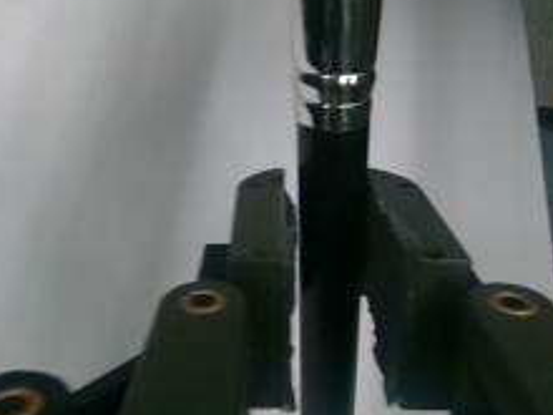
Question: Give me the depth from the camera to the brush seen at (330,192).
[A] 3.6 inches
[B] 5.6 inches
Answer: [A]

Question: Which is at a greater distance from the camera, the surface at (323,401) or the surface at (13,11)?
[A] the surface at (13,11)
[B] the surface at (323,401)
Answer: [A]

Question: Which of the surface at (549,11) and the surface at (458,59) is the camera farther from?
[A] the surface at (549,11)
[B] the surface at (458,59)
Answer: [A]

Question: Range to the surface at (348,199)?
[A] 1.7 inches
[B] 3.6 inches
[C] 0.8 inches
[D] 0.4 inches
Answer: [B]

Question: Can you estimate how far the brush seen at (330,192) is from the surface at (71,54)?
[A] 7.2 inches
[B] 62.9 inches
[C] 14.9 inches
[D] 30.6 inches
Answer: [A]

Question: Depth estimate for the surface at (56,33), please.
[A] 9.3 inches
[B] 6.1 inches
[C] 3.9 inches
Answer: [A]

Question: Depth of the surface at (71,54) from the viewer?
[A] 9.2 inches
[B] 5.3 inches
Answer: [A]

